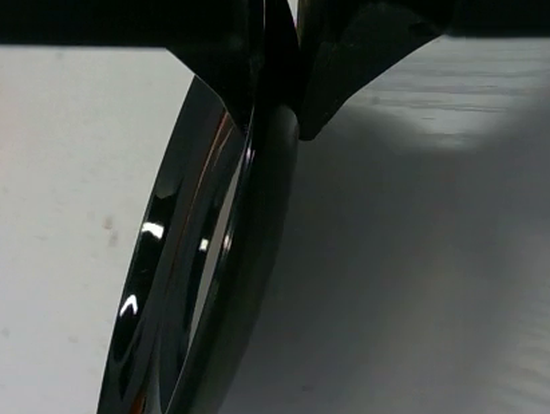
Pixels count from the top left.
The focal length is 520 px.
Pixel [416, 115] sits 159 millimeters from the camera.
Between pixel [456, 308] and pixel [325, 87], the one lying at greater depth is pixel [456, 308].
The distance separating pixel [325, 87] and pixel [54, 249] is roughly 219 millimeters.
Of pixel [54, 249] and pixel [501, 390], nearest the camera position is pixel [501, 390].
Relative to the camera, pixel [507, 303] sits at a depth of 128 millimeters.
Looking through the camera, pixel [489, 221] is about 136 millimeters away.
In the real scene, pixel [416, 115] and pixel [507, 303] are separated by 61 millimeters, point to point.
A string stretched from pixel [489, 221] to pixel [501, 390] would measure 41 millimeters.
